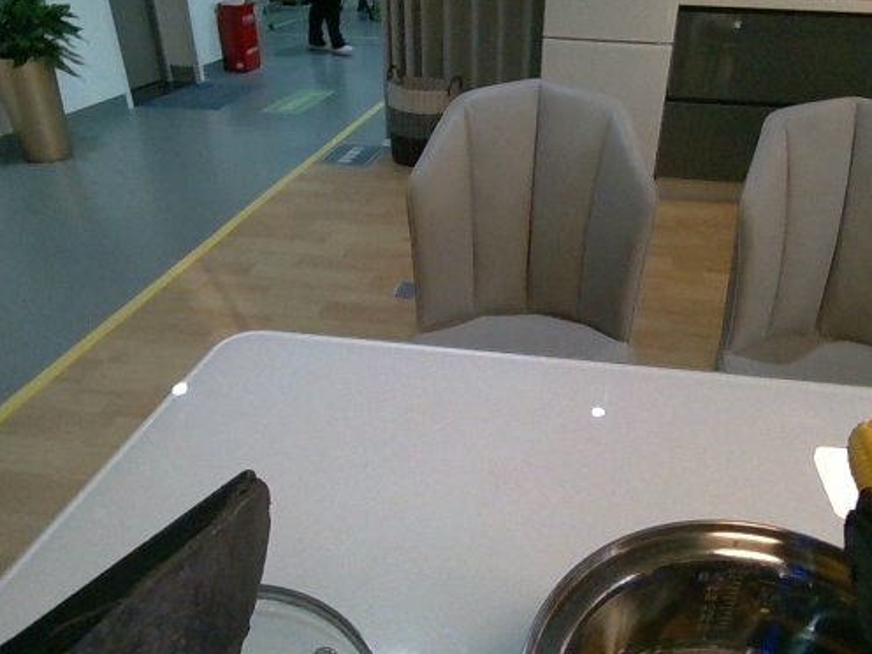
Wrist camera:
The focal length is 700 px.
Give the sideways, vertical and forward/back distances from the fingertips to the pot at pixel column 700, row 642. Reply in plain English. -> The move is 112 mm right, 275 mm down and 188 mm forward.
